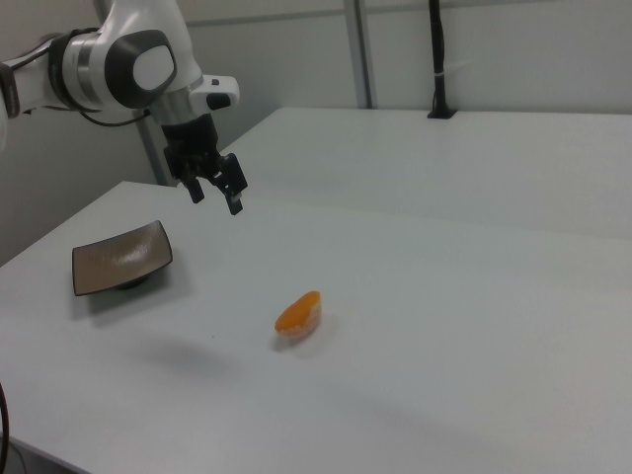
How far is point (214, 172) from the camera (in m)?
0.916
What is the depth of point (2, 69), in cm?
70.5
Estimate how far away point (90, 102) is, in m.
0.754
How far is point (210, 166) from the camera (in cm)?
90.2
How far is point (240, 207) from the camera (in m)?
0.942
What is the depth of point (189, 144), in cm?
87.3
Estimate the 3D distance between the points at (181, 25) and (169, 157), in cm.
22.9
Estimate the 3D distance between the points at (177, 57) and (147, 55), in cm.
7.2
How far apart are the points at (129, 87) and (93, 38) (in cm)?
8.1
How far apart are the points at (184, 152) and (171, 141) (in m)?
0.024
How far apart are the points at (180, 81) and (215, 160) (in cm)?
13.0
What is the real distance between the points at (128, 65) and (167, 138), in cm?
17.6
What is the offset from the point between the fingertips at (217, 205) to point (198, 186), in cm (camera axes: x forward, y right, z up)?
1.6, -3.4, 3.4
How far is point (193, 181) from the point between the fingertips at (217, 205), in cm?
5.8
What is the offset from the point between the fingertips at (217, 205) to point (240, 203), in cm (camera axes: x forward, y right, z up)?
-4.1, 4.2, 0.1
